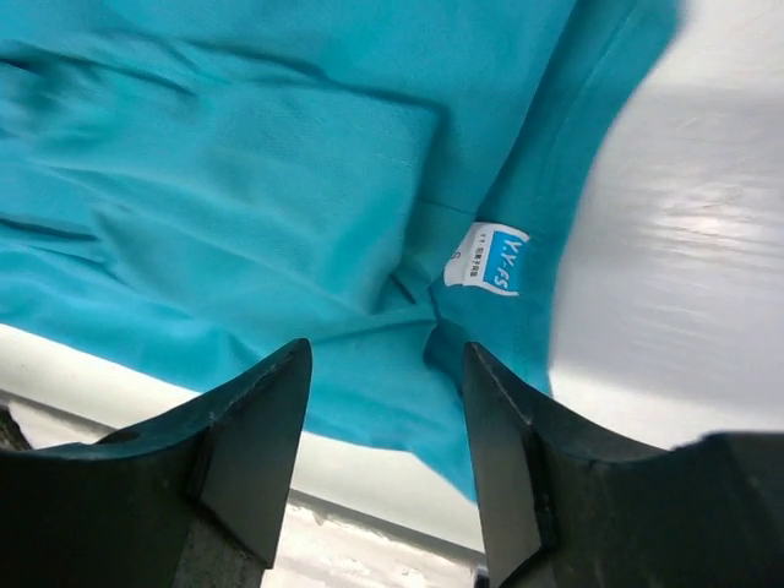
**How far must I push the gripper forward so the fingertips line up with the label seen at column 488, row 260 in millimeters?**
~35 millimeters

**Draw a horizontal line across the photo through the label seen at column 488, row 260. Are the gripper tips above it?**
No

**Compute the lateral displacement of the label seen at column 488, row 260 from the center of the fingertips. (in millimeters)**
Right 35 millimeters

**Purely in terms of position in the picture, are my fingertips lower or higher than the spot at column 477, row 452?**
Higher

